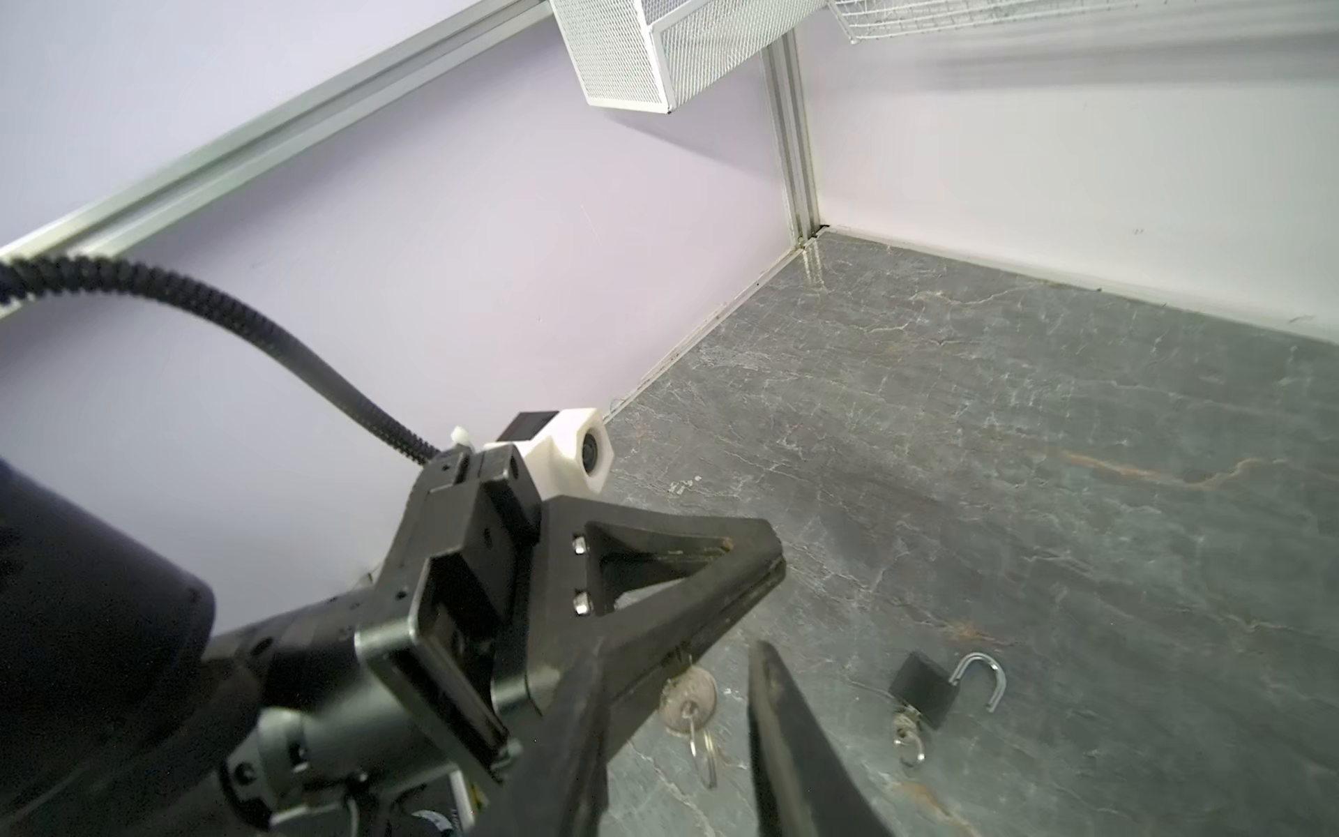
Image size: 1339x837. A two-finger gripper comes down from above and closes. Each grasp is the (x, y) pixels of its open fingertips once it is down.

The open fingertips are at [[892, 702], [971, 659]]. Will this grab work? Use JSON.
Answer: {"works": false, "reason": "finger_hits_object"}

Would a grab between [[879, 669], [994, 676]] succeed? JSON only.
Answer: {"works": false, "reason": "slips"}

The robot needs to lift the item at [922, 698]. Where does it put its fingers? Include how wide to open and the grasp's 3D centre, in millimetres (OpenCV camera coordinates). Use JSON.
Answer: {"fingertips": [[893, 645], [974, 721]], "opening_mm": 58, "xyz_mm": [171, 176, 317]}

